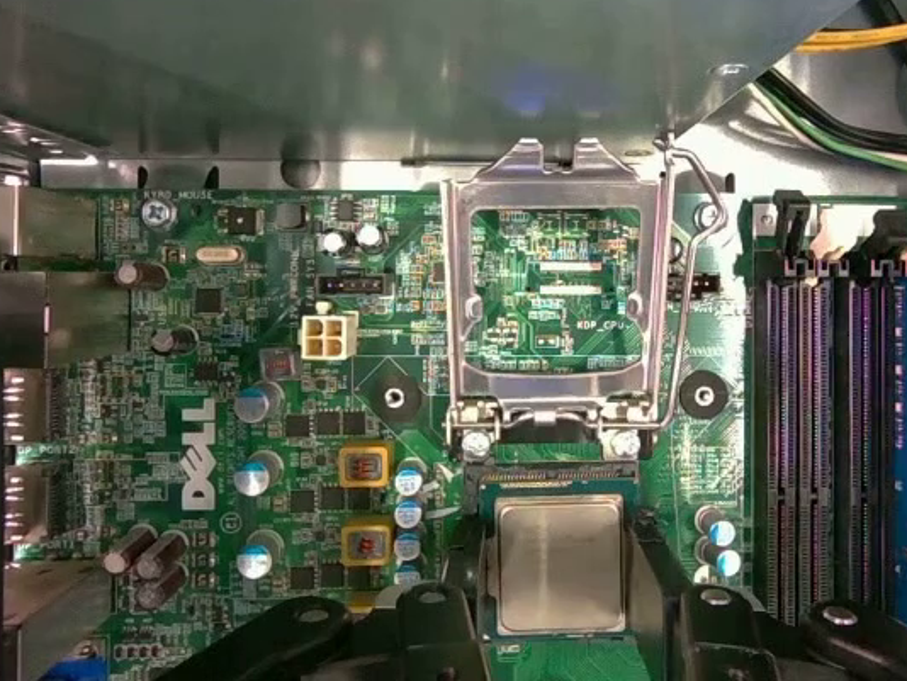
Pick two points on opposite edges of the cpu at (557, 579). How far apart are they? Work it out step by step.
True span ≈ 3.3 cm
Opposite edges: (557, 496), (557, 634)
Apparent span = 634 - 496 = 138 px
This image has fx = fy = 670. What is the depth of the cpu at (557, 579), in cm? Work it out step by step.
Distance from the camera = focal length · true span / apparent span = 670 · 3.3 / 138 = 16.0 cm
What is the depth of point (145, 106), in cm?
11.8
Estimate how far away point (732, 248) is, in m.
0.167
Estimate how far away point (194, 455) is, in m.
0.159
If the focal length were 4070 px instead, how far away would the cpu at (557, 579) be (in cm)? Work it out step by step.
Distance from the camera = focal length · true span / apparent span = 4070 · 3.3 / 138 = 97.3 cm
